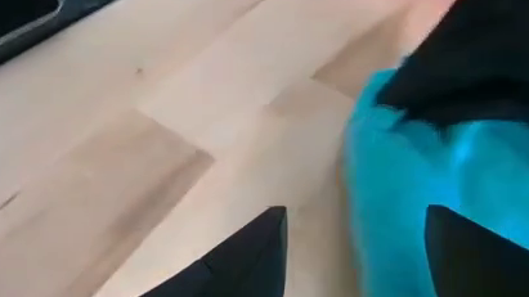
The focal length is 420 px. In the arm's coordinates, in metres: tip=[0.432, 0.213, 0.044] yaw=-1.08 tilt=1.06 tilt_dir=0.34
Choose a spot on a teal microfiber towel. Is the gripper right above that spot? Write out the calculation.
Teal microfiber towel: at (488, 169)
Where the gripper would land: (313, 294)
Error right in the image ≈ 0.074 m
Error up in the image ≈ 0.057 m
Image right, in the arm's axes = (cos(yaw), sin(yaw)) = (cos(-1.08), sin(-1.08)) = (0.471, -0.882)
Image up, in the arm's axes = (-sin(yaw), cos(yaw)) = (0.882, 0.471)
Move = error right × image right + error up × image up = 0.074 × (0.471, -0.882) + 0.057 × (0.882, 0.471) = (0.085, -0.038) m
Goal = tip + move = (0.432, 0.213) + (0.085, -0.038) = (0.517, 0.175) m
Distance to move = √(0.085² + (-0.038)²) = 0.093 m
Lined up (within 0.02 m)? 0.093 ≥ 0.02, so no
